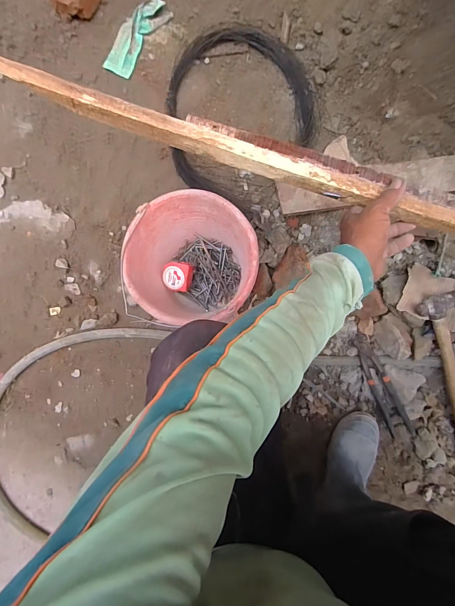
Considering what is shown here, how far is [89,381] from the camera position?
0.73 metres

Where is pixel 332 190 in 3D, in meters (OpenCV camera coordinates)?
(0.137, -0.144, 0.417)

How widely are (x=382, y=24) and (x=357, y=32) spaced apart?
71 mm

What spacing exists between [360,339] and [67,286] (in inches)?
26.11

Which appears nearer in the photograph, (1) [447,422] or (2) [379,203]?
(2) [379,203]

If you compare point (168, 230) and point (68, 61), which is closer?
point (168, 230)

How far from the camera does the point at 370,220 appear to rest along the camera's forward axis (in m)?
0.38

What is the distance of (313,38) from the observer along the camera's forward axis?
78.6 cm

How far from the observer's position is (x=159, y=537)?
159 mm

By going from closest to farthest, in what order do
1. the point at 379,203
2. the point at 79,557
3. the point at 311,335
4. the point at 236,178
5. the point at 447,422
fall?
the point at 79,557 → the point at 311,335 → the point at 379,203 → the point at 447,422 → the point at 236,178

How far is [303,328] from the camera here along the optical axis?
11.73 inches

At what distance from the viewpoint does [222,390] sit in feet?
0.79

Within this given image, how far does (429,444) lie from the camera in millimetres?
615

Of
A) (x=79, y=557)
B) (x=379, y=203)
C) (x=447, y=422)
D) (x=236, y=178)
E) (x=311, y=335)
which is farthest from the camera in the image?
(x=236, y=178)

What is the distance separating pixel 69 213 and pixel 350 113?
699 millimetres

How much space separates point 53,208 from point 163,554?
787 millimetres

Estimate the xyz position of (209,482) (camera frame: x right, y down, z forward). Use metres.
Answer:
(-0.011, 0.115, 0.192)

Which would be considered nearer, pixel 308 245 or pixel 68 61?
pixel 308 245

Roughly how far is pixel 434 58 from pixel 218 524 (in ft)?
3.57

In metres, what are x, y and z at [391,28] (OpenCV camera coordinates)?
(0.403, -0.661, 0.807)

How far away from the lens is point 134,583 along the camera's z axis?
142mm

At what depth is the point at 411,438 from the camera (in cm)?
62.8

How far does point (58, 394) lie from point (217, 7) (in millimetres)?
989
